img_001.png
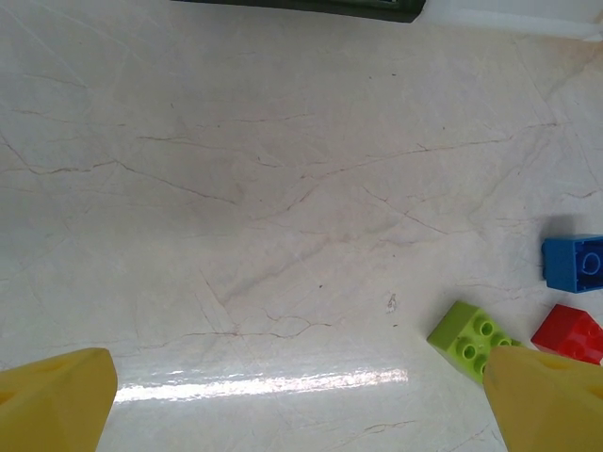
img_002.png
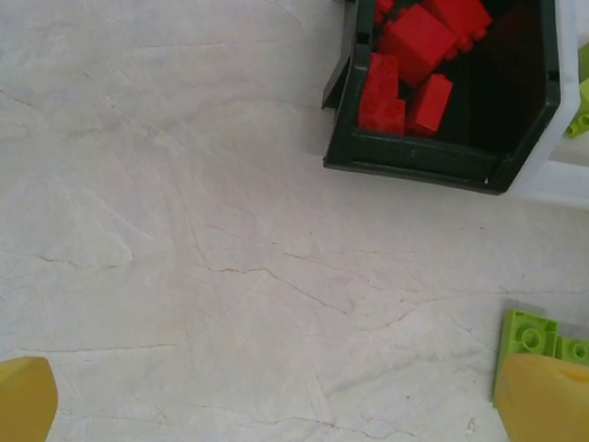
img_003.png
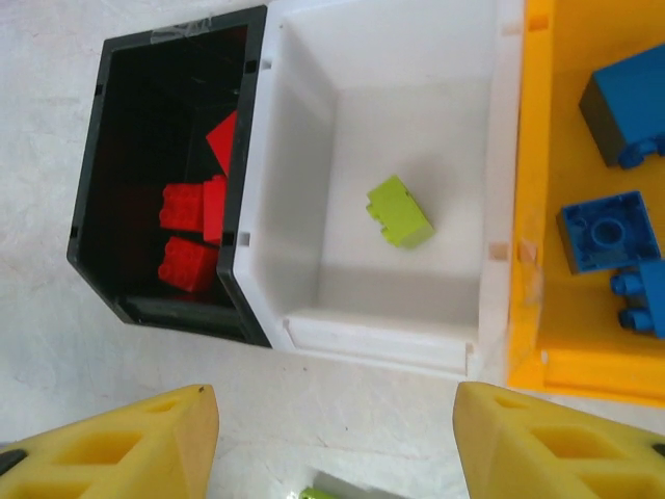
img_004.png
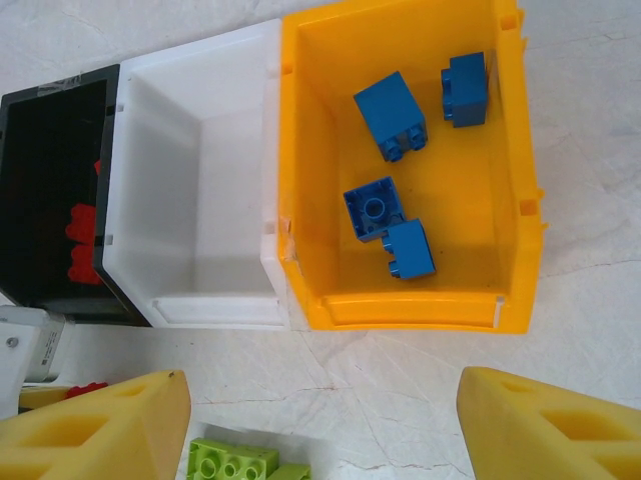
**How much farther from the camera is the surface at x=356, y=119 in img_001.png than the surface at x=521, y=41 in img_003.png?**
47 millimeters.

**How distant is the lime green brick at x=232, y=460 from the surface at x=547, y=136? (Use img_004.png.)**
289 millimeters.

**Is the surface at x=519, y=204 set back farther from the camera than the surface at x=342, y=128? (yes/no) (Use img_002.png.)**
Yes.

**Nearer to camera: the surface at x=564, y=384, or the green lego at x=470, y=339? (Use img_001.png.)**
The surface at x=564, y=384.

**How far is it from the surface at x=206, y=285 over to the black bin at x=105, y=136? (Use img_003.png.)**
111 millimeters.

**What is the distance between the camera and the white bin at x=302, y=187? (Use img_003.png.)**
225 millimeters.

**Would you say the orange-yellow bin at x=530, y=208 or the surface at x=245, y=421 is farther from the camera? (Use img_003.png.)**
The surface at x=245, y=421.

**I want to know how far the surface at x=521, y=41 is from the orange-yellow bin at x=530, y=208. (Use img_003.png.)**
66 millimeters.

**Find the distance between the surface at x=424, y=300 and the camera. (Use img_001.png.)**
217 millimeters.

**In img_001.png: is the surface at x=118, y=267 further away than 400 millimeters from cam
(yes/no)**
No.

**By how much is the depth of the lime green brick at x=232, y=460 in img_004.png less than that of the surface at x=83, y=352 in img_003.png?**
76 millimeters.

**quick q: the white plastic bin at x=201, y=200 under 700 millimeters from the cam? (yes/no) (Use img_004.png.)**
Yes.

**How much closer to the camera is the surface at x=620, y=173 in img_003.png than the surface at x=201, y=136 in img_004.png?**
120 millimeters.

